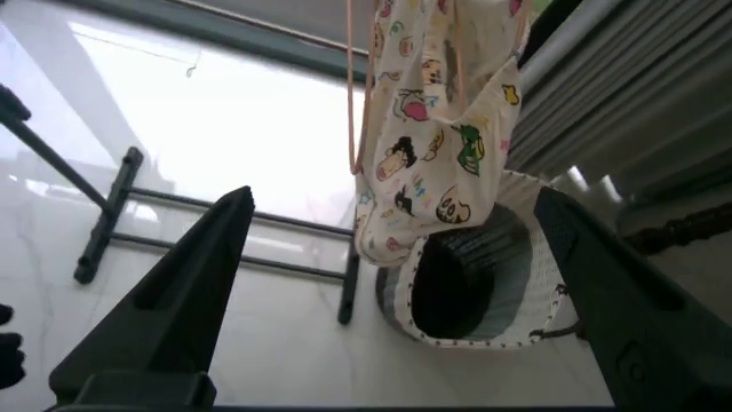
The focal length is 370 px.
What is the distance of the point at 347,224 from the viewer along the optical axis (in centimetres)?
129.9

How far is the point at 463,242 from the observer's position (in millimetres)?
1272
